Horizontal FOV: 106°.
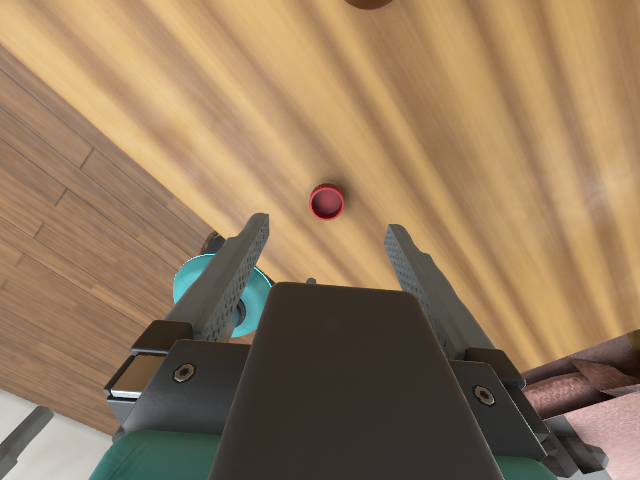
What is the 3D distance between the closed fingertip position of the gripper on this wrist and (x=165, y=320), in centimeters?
11.2

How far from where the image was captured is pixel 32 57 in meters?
0.196

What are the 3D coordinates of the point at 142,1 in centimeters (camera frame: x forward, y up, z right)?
(17.9, 17.6, -13.1)

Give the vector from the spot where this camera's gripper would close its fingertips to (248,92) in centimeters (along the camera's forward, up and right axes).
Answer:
(3.6, 11.7, -6.6)

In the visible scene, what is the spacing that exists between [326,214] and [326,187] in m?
0.033

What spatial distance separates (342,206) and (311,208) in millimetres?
30

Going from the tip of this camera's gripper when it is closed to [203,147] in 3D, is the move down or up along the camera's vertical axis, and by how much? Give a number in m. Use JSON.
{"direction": "up", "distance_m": 0.079}

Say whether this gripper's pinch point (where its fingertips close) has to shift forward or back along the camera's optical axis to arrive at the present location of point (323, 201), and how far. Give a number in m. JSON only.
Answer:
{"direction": "forward", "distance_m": 0.077}

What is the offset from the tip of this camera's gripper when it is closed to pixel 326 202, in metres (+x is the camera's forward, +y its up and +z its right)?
(0.077, 0.031, 0.001)

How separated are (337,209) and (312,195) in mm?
33

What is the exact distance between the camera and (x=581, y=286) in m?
0.288

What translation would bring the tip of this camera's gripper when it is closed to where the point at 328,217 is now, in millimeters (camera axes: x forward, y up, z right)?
(73, 15, 3)

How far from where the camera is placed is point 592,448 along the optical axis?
31.23 inches

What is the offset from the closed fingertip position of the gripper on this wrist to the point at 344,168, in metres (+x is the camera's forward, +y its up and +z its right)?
(0.063, 0.061, 0.018)

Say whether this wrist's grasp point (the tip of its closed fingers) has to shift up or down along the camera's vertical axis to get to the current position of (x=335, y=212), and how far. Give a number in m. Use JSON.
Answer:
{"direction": "up", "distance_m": 0.021}

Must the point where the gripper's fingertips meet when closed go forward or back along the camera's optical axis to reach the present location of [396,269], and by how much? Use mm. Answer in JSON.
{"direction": "back", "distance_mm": 28}

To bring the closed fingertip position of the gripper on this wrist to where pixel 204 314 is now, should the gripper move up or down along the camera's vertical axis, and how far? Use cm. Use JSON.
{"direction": "down", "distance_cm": 3.3}

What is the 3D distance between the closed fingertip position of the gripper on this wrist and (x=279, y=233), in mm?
110

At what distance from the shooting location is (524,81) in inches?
7.69

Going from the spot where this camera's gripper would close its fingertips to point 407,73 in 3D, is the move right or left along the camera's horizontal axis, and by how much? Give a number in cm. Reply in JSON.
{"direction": "right", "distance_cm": 6.5}
